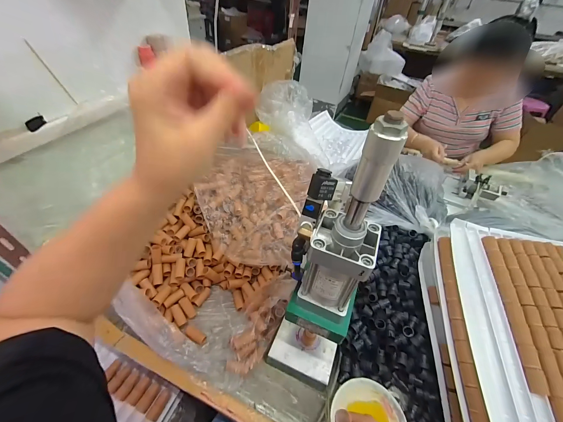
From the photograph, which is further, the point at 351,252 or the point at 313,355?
the point at 313,355

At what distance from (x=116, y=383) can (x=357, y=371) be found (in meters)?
0.561

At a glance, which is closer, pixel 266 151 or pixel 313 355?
pixel 313 355

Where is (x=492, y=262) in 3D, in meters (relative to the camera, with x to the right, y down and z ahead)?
(0.426, 0.104, 0.502)

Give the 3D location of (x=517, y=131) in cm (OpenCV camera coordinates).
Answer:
(99.5, -33.5, 104.4)

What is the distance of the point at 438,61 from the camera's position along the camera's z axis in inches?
40.35

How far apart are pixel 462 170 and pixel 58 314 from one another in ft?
4.107

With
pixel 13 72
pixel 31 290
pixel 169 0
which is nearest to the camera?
pixel 31 290

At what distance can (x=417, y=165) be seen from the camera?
2.337 feet

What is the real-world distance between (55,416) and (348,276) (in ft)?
0.937

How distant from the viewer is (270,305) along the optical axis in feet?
1.817

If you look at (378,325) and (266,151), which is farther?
(266,151)

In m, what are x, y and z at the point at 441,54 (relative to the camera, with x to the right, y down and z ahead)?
(0.652, -0.635, 1.008)

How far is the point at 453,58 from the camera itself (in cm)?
98.1

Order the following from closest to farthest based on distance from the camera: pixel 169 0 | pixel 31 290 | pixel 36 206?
pixel 31 290, pixel 36 206, pixel 169 0

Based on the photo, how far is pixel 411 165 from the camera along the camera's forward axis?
27.98 inches

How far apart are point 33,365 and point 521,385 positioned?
62.8 centimetres

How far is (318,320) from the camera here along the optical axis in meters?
0.366

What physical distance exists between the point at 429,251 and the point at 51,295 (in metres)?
0.639

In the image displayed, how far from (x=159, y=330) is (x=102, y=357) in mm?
280

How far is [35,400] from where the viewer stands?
0.176m

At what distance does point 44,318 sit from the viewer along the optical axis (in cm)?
24.4

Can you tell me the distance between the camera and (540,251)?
52.5 centimetres
